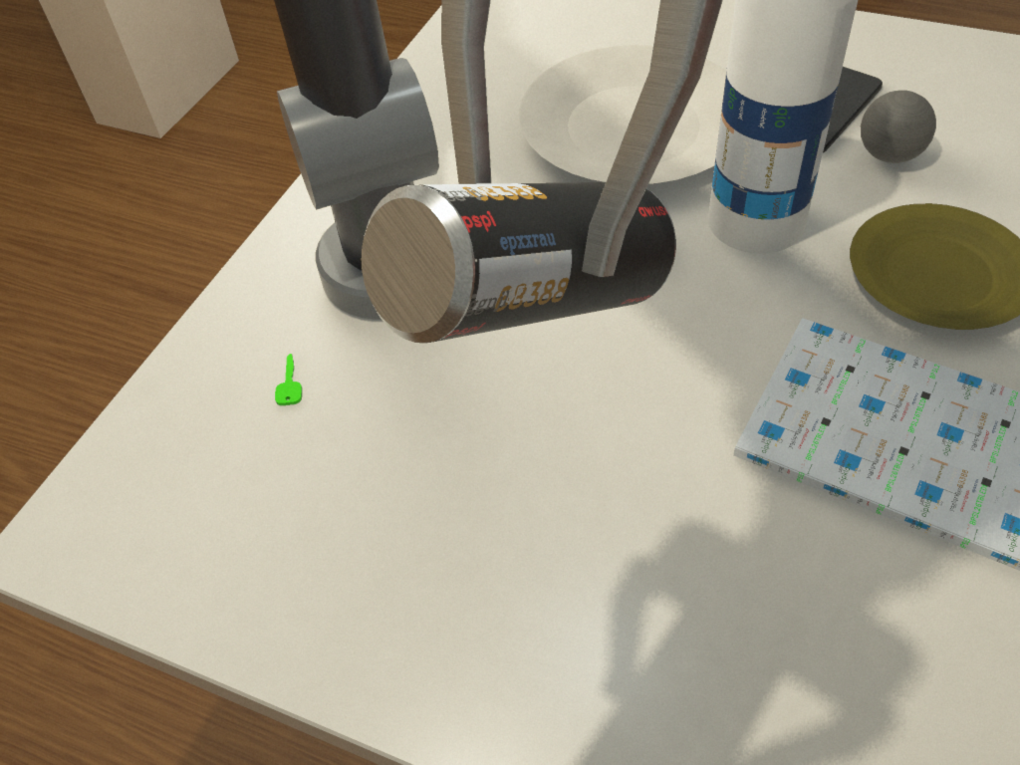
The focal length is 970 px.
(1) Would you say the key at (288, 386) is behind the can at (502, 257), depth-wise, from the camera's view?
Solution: yes
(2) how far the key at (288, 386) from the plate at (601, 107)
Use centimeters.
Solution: 45.5
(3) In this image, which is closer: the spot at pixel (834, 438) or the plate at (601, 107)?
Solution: spot at pixel (834, 438)
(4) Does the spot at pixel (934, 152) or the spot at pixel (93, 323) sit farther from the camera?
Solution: spot at pixel (93, 323)
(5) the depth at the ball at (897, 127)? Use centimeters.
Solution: 88.2
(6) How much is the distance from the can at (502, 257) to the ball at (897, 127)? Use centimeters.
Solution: 69.3
